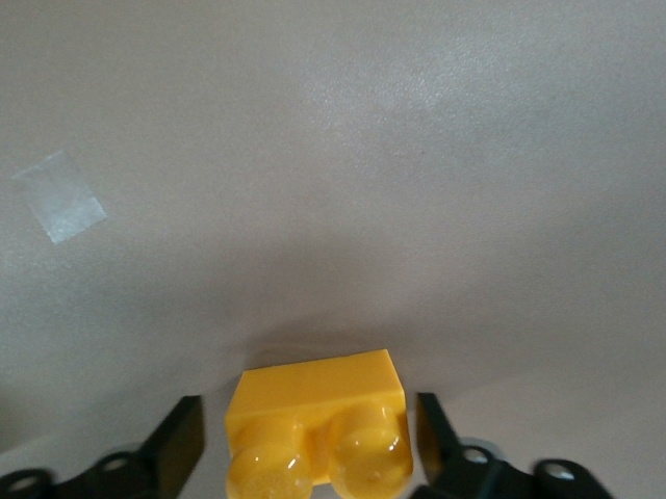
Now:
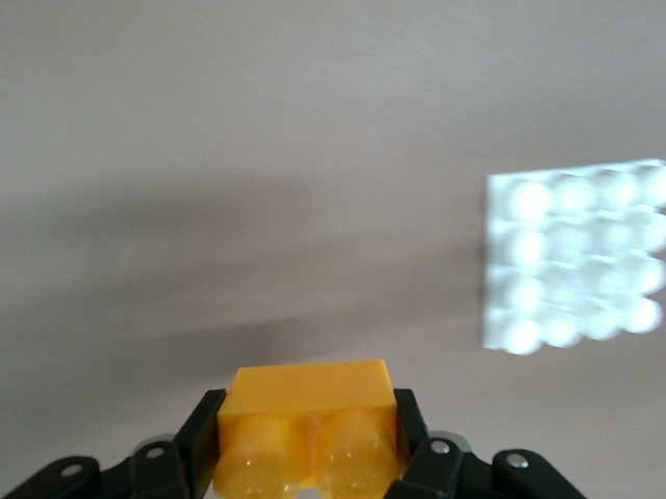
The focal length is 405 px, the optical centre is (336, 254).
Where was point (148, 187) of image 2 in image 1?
[610, 222]
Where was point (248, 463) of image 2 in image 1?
moved
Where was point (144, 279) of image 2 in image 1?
[602, 346]
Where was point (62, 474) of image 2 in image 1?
on the gripper
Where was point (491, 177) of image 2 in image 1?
out of view
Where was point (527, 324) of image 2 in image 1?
out of view
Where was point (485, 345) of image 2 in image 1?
out of view
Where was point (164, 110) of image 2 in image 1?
[632, 117]
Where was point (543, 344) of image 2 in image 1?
out of view
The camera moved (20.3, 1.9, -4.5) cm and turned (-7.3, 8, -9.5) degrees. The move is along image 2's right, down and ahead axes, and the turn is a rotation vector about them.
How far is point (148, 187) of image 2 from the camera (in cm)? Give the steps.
Match in image 1: (610, 222)
Lens distortion: small
Corrected for the turn = (610, 222) rotated by (7.3, -8, 9.5) degrees = (542, 213)
Parallax in x = 542 - 148 = 394 px
Pixels from centre = 542 - 336 = 206 px
Depth = (focal length × move right - pixels from centre × move ahead) / parallax = (405 × 20.3 - 206 × (-4.5)) / 394 = (8221.5 - (-927)) / 394 = 9148.5 / 394 = 23.2 cm
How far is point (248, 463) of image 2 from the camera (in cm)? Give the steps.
Match in image 1: it moved, so can't triangulate
Depth ≈ 12.1 cm
